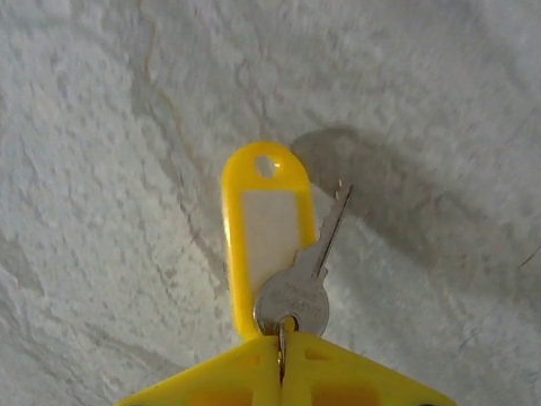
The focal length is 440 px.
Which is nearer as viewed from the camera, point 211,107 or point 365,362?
point 365,362

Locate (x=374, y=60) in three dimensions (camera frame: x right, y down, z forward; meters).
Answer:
(0.024, -0.033, 0.101)

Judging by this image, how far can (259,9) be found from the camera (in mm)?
101

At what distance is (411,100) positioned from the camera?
102mm

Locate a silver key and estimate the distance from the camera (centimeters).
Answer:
[303,275], 10.1 centimeters

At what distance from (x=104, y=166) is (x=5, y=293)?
0.047 metres

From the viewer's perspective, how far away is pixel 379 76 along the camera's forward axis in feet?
0.335

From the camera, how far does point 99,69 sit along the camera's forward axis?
107mm

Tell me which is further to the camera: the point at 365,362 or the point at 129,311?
the point at 129,311

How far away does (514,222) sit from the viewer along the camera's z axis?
10.6 cm

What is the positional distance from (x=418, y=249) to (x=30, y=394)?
116mm

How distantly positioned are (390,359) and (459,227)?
0.128 ft

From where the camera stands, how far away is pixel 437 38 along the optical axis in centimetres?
9.9

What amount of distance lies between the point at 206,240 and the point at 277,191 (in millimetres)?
24

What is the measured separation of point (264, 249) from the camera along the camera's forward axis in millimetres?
102

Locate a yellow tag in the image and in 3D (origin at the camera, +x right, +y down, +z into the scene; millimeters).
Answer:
[266, 208], at (-1, 1, 103)

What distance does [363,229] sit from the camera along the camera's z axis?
0.110 metres

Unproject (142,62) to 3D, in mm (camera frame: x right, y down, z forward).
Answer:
(-31, -34, 106)
